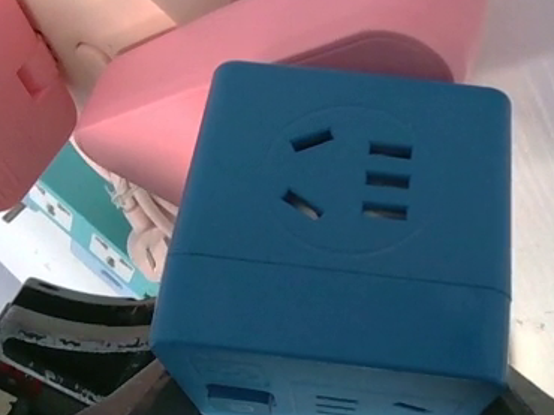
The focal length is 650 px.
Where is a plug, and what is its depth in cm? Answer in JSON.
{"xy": [345, 207], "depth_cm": 10.9}
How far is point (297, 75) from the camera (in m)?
0.120
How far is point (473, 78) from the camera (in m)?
0.194
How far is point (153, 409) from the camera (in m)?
0.108
